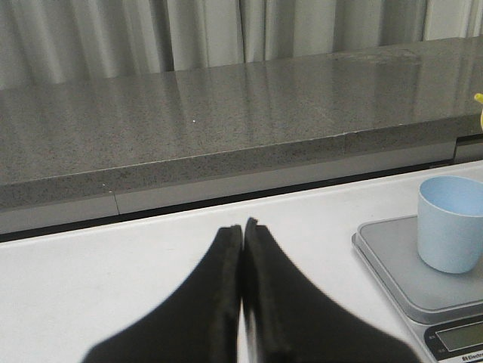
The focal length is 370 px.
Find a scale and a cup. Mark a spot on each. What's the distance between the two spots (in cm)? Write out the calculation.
Scale: pixel (440, 304), depth ≈ 35.8 cm
Cup: pixel (450, 202), depth ≈ 40.3 cm
Offset in the image plane ≈ 9.9 cm
Depth offset = 40.3 - 35.8 = 4.5 cm
Distance = √(offset in the image plane² + depth offset²) = √(9.9² + 4.5²) = 10.9 cm
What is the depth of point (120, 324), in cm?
40.4
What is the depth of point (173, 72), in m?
1.103
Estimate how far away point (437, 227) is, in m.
0.366
